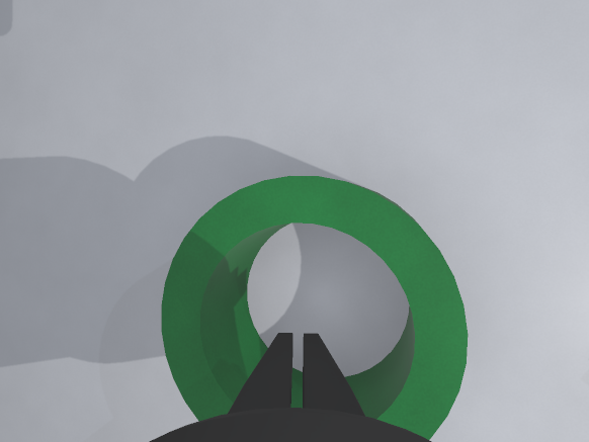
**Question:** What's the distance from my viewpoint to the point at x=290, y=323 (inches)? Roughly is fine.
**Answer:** 7in

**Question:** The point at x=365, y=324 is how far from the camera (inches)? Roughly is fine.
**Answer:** 7in

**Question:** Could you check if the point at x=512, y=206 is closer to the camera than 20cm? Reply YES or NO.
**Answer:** YES

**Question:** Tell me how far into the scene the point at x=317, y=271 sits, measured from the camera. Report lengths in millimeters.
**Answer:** 183mm

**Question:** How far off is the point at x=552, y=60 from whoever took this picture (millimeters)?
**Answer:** 155mm

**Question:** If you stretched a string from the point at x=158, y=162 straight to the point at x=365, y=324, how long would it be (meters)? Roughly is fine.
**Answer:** 0.13m

